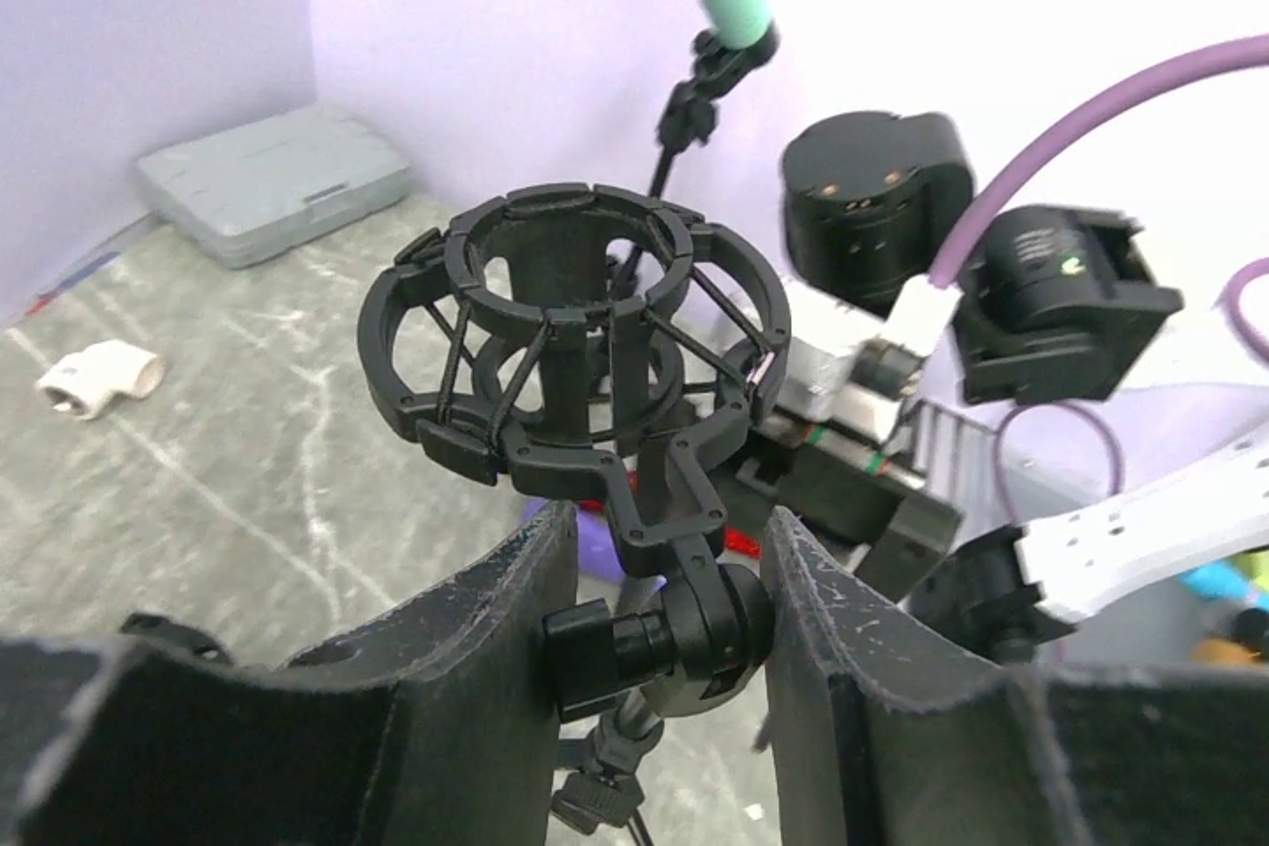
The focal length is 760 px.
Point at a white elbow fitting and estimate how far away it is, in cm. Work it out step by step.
Pixel: (111, 369)
Edges: (89, 348), (110, 400)
Span in the image = sqrt((110 - 89)**2 + (400 - 348)**2) = 56 px
Actual span ~ 3.9 cm
Distance from the camera = focal length * actual span / span in the image = 760 * 3.9 / 56 = 52.9 cm
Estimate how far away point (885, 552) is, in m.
0.260
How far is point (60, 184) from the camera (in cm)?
56.7
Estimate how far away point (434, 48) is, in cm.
70.4
